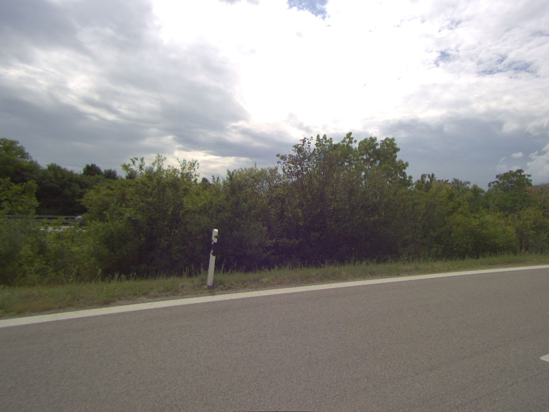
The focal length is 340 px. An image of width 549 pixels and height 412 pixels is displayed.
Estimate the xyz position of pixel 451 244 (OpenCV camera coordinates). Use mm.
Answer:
(9193, 1928, 17438)

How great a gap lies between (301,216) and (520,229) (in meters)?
15.0

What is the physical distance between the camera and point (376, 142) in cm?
2305

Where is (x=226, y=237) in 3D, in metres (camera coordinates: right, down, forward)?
(-1.70, 1.09, 12.13)

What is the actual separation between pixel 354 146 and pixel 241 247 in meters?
15.0

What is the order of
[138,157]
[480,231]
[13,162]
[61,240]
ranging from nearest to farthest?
[61,240], [138,157], [480,231], [13,162]

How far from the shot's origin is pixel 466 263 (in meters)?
9.36

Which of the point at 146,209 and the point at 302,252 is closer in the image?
the point at 146,209

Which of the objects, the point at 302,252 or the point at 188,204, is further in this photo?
the point at 188,204

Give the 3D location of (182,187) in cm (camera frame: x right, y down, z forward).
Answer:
(-340, -63, 1248)

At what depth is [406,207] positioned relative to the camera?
17425mm

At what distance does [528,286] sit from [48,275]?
12986mm

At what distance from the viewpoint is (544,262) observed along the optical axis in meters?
9.77

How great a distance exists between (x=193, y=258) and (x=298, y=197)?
488 centimetres

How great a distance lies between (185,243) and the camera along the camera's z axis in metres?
11.6

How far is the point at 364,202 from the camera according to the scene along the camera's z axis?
15.2m

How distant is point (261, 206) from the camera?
559 inches

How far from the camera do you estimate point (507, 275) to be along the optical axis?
7819mm

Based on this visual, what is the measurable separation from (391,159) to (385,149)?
34.0 inches

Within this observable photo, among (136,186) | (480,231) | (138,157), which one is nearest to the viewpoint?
(136,186)

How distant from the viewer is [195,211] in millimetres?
13799

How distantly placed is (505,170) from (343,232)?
7081 cm

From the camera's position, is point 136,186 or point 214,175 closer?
point 136,186
